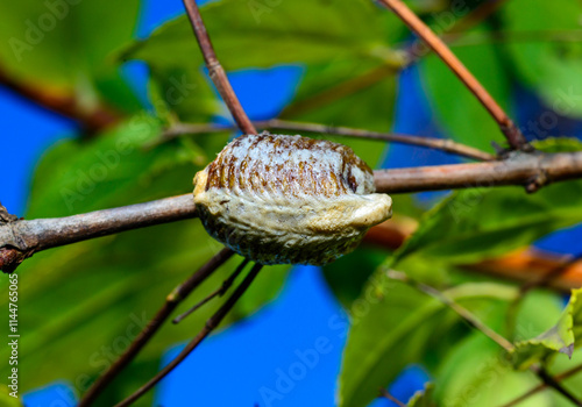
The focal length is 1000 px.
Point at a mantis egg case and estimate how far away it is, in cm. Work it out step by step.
Location: (288, 198)
Endpoints: (194, 191), (390, 207)
Span in the image = sqrt((390 - 194)**2 + (207 - 191)**2) = 197 px
Physical span ~ 2.4 cm
Distance = focal length * physical span / span in the image = 1000 * 2.4 / 197 = 12.2 cm
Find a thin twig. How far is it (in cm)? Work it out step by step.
Location: (339, 133)
Endpoints: (169, 128), (495, 156)
Span in the image = sqrt((495 - 169)**2 + (156 - 128)**2) = 327 px
Physical span ~ 4.7 cm
Distance = focal length * physical span / span in the image = 1000 * 4.7 / 327 = 14.4 cm
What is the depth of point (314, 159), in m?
0.121
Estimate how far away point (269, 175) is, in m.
0.120
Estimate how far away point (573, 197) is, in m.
0.161
